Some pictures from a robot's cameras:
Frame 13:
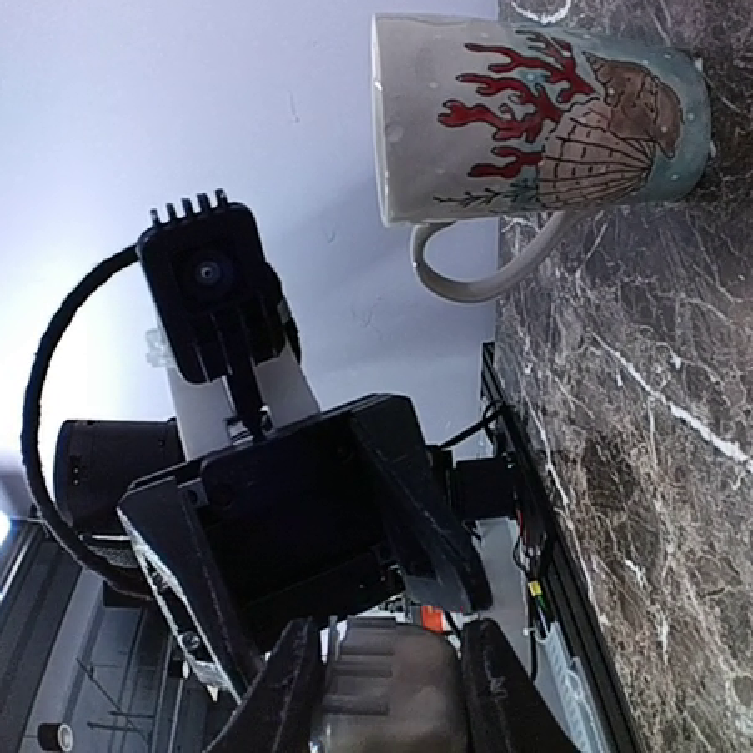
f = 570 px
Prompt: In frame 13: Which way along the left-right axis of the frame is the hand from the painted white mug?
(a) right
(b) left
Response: (b) left

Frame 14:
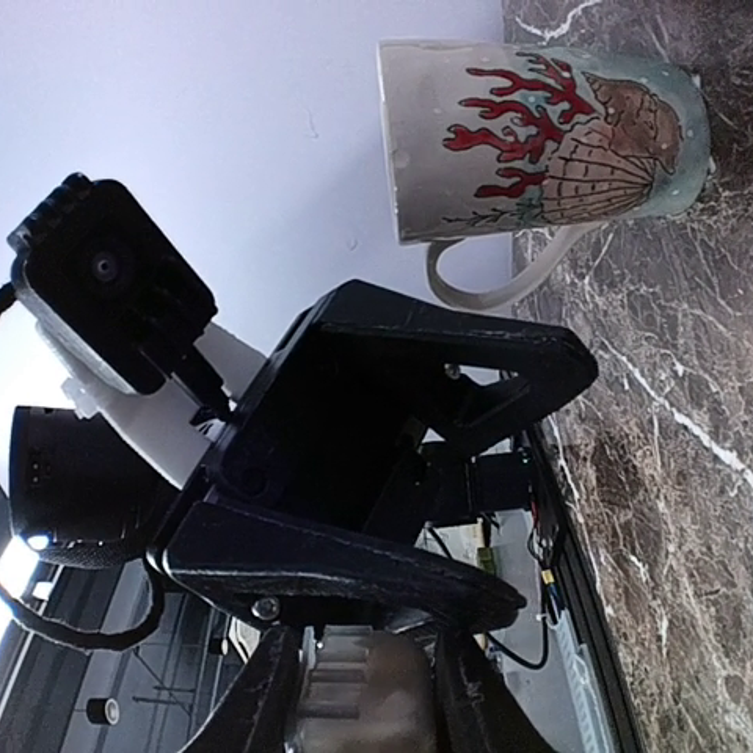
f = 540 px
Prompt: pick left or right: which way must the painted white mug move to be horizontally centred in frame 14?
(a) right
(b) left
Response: (b) left

